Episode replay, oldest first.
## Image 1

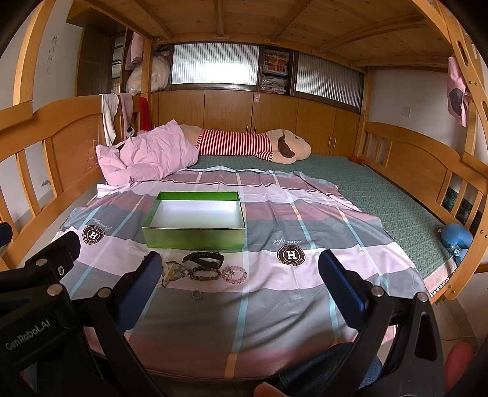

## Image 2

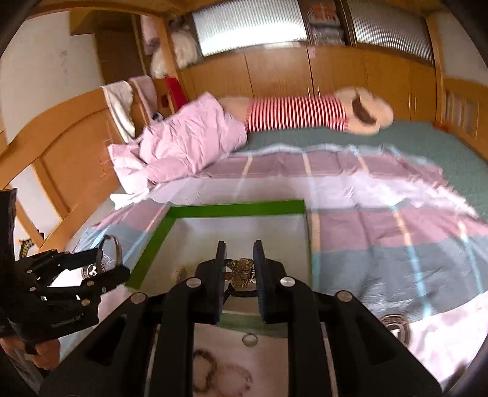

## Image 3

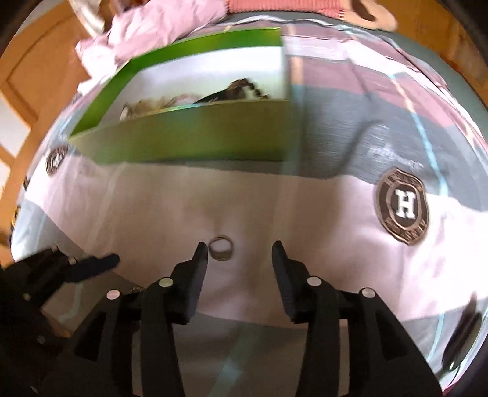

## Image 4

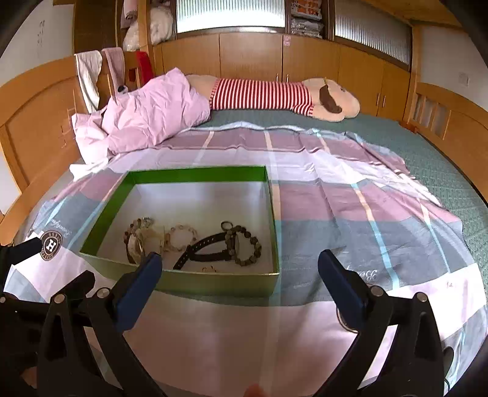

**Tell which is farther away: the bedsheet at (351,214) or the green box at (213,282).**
the bedsheet

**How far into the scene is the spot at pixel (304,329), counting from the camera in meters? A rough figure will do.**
about 0.2 meters

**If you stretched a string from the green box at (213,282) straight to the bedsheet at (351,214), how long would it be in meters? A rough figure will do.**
about 0.3 meters

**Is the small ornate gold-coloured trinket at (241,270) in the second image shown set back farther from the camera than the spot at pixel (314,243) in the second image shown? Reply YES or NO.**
NO

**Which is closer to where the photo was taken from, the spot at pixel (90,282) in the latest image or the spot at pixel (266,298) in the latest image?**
the spot at pixel (90,282) in the latest image

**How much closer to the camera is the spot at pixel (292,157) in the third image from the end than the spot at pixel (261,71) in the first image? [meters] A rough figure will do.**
0.7 meters

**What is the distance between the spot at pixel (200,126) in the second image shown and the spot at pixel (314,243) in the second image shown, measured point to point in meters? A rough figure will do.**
about 0.6 meters

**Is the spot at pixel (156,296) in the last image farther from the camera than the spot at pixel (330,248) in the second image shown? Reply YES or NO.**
NO

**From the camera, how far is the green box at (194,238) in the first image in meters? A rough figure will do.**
about 0.5 meters

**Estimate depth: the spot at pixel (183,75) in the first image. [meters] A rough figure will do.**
about 1.3 meters

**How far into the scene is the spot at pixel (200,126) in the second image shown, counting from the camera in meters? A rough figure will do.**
about 0.7 meters

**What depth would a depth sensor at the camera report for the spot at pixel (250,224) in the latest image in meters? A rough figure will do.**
about 0.3 meters

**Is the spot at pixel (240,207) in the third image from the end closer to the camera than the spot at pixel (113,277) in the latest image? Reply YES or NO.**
NO

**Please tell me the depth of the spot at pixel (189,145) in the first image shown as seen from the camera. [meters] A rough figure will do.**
about 1.0 meters

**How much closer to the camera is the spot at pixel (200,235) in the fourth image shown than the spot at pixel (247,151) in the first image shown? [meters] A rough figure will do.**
1.0 meters

